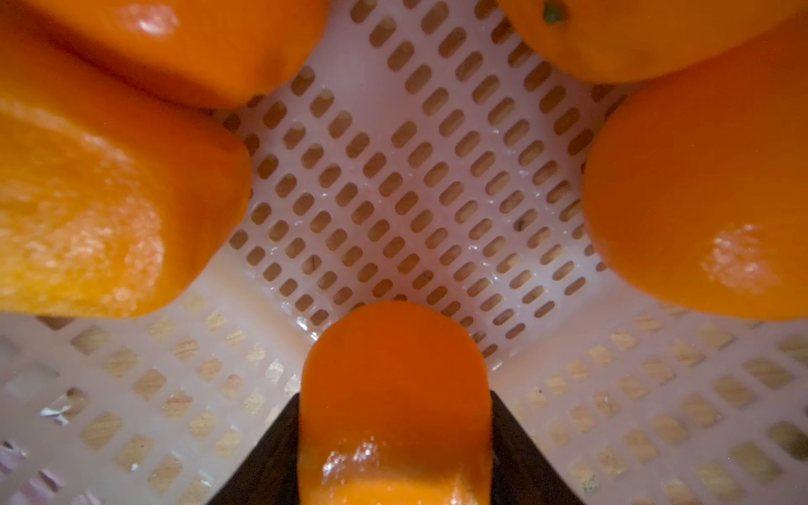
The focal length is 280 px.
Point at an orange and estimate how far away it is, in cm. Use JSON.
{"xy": [397, 442], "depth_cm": 6.5}
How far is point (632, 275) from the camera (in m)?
0.076
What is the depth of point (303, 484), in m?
0.065
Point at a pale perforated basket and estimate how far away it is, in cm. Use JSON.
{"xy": [419, 148], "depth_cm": 9.5}
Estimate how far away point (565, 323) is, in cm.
11.3
